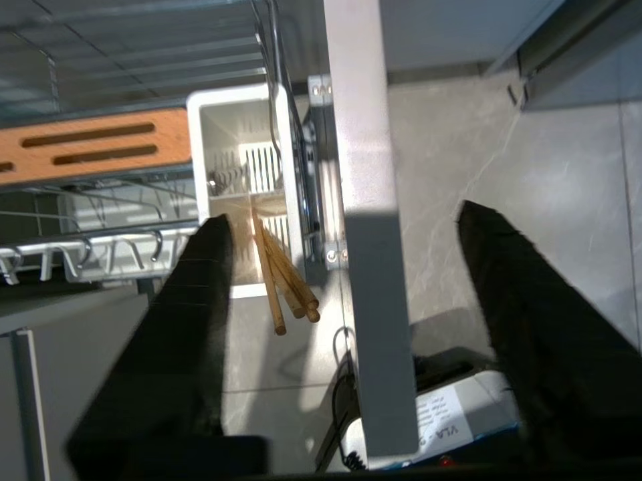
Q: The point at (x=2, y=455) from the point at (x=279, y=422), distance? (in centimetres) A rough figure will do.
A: About 51 centimeters
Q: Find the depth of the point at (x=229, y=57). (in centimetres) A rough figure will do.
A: About 58 centimeters
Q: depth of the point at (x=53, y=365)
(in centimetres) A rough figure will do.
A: About 52 centimeters
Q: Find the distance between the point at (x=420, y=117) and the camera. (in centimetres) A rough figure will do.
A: About 83 centimeters
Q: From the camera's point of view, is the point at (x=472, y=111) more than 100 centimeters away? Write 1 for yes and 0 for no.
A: 0
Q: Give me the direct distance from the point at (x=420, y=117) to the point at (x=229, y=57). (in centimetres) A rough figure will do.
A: About 39 centimeters
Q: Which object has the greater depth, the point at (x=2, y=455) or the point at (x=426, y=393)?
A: The point at (x=426, y=393)
